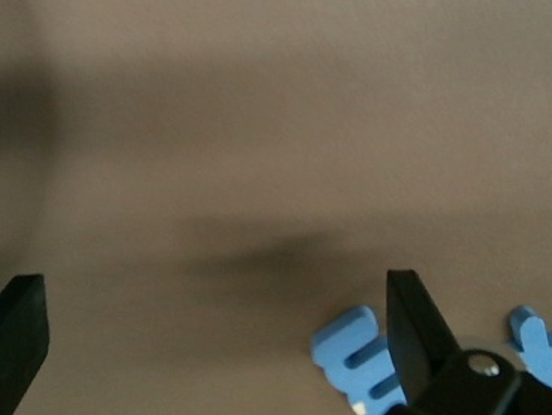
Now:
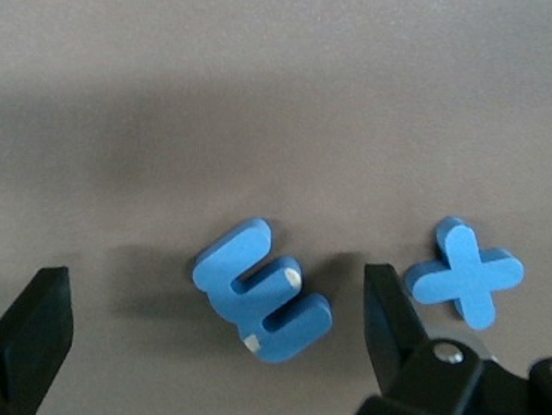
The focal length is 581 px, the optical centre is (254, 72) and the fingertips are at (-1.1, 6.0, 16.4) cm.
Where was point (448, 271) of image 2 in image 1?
[521, 353]
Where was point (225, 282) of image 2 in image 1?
[339, 360]
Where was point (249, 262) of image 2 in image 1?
[359, 345]
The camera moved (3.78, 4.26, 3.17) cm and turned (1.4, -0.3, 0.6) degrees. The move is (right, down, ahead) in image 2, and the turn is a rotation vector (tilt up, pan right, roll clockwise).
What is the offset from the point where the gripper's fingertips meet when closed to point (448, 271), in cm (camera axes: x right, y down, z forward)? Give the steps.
Match in image 1: (521, 353)
Lens distortion: small
With the camera's turn undone = (521, 353) rotated by (-1.4, 0.3, -0.6) degrees = (531, 369)
Parallax in y = 369 - 271 = 98 px
Pixels from centre = 369 - 72 = 297 px
Depth = (focal length * move down - pixels from centre * move ahead) / parallax = (581 * 4.26 - 297 * 3.17) / 98 = (2475.06 - 941.49) / 98 = 1533.57 / 98 = 15.6 cm
Right of the camera = (x - centre x) * depth / focal length = (448 - 254) * 15.6 / 581 = 5.2 cm
Down from the camera = (y - centre y) * depth / focal length = (271 - 72) * 15.6 / 581 = 5.3 cm
From the fingertips = (right, down, depth) - fingertips = (5.2, 5.3, 15.6) - (-1.1, 6.0, 16.4) = (6.3, -0.7, -0.8) cm
Between the fingers? no
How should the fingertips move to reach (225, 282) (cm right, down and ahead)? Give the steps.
Match in image 1: (339, 360)
Lens distortion: small
With the camera's turn undone = (339, 360) rotated by (-1.4, 0.3, -0.6) degrees = (346, 377)
Parallax in x = 346 - 225 = 121 px
Pixels from centre = 346 - 254 = 92 px
Depth = (focal length * move right - pixels from centre * move ahead) / parallax = (581 * 3.78 - 92 * 3.17) / 121 = (2196.18 - 291.64) / 121 = 1904.54 / 121 = 15.7 cm
Right of the camera = (x - centre x) * depth / focal length = (225 - 254) * 15.7 / 581 = -0.8 cm
Down from the camera = (y - centre y) * depth / focal length = (282 - 72) * 15.7 / 581 = 5.7 cm
From the fingertips = (right, down, depth) - fingertips = (-0.8, 5.7, 15.7) - (-1.1, 6.0, 16.4) = (0.3, -0.3, -0.7) cm
Between the fingers? yes
